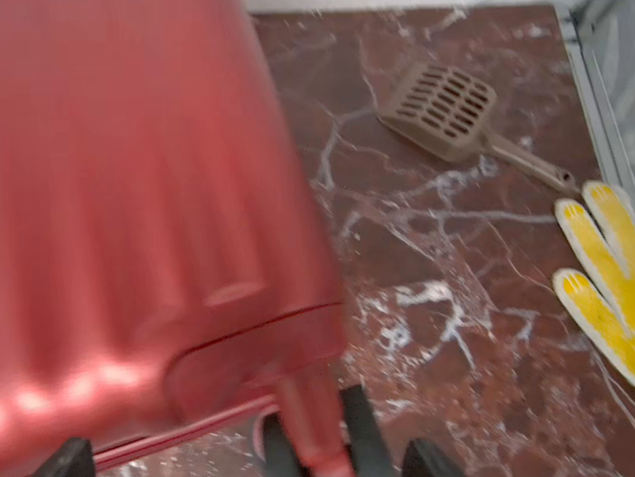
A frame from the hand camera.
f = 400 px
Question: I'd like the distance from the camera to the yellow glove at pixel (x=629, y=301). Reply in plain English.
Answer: 41.3 cm or so.

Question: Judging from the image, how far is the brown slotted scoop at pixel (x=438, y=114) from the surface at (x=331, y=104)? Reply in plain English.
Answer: About 11.1 cm apart.

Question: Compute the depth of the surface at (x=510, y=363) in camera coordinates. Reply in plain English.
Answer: Its depth is about 39.2 cm.

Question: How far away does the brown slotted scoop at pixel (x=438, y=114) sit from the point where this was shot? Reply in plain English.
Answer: 43.9 cm.

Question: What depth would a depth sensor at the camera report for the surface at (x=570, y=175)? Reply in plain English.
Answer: Roughly 45.0 cm from the viewpoint.

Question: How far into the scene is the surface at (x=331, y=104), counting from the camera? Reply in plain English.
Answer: Its depth is about 45.6 cm.

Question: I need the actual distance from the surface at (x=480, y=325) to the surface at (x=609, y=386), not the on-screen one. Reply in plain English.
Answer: I get 10.8 cm.

